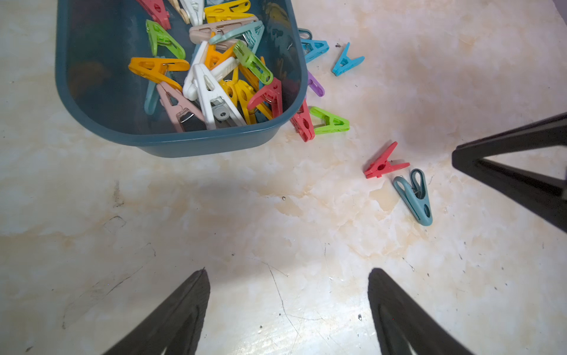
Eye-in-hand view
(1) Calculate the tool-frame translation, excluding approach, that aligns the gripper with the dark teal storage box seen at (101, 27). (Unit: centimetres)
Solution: 14.9 left, 11.3 up
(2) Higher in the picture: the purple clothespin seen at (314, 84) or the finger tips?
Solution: The purple clothespin seen at (314, 84).
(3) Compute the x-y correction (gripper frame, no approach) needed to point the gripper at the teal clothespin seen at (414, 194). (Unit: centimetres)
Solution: 14.9 right, 3.6 down
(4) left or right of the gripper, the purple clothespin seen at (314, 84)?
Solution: right
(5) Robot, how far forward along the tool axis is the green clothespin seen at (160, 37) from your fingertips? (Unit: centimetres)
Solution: 16.9
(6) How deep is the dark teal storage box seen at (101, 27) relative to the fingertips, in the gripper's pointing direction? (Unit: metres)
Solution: 0.131
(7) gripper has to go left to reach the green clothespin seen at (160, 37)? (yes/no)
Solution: Yes.
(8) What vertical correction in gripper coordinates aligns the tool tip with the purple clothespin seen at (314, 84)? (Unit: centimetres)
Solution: 6.8 up
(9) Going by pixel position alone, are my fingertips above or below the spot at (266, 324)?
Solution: Above.
